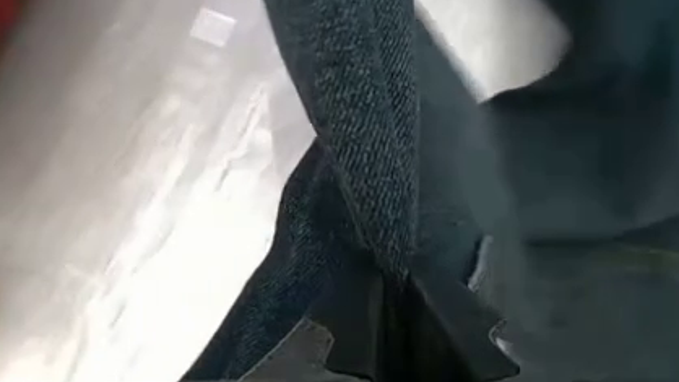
Operator: Which is at less depth: point (366, 151) or point (281, 155)?
Robot: Point (366, 151) is closer.
Operator: Which is at less depth: point (522, 348) or point (88, 366)?
Robot: Point (522, 348) is closer.
Operator: Distance of point (31, 52) from the lens?
Robot: Maybe 372 mm.
Operator: Is the camera more than 500 mm away from point (257, 184)? Write 1 for yes and 0 for no.
Robot: 0
Operator: From the camera, how far is point (273, 186)?
Robot: That's 364 mm.
